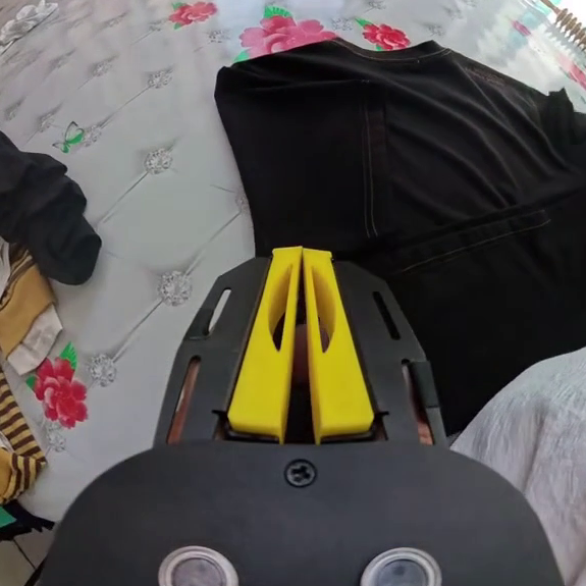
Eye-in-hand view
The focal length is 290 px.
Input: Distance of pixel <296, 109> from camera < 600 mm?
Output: Yep
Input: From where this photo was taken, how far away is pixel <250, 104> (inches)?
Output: 10.4 in
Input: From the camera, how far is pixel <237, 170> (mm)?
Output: 258 mm
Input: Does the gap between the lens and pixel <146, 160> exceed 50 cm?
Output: Nope
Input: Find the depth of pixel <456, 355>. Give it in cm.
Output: 24.7 cm
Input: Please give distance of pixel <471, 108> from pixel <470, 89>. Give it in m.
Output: 0.041 m
